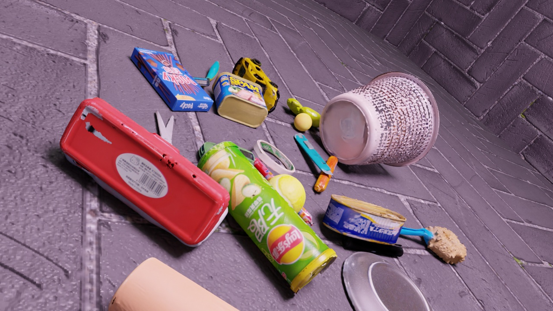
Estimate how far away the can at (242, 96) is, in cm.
78.0
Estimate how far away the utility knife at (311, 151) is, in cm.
80.1
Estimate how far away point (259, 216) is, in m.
0.492
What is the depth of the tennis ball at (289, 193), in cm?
59.1
